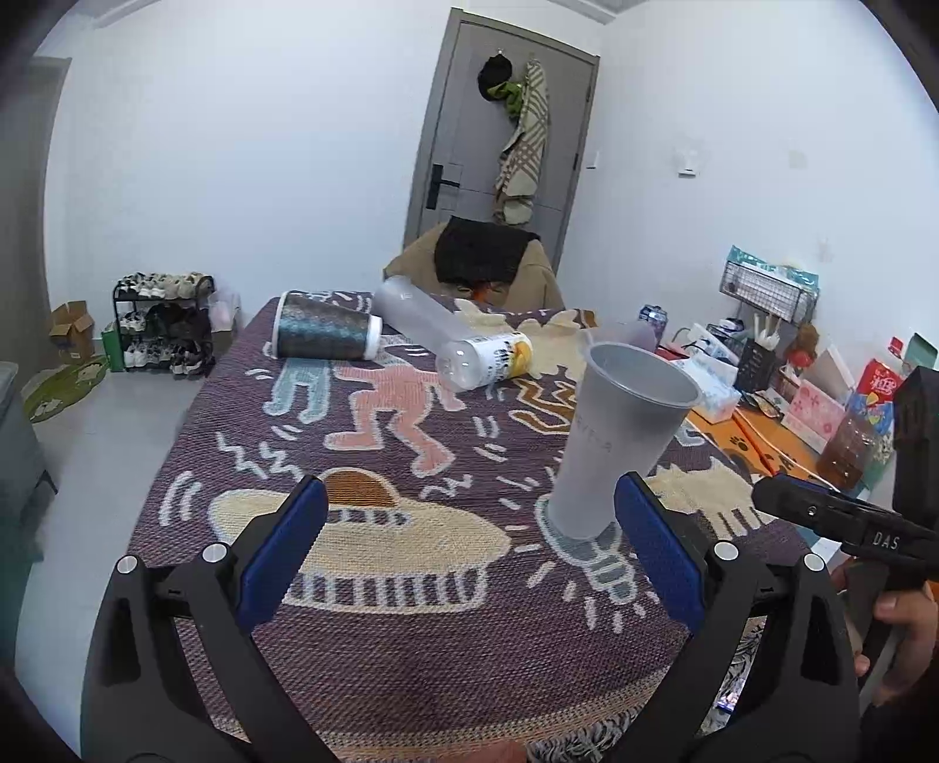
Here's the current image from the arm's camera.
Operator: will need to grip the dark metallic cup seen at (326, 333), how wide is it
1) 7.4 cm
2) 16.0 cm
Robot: 1) 7.4 cm
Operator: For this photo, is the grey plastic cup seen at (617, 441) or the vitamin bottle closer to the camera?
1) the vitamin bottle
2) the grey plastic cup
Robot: 2) the grey plastic cup
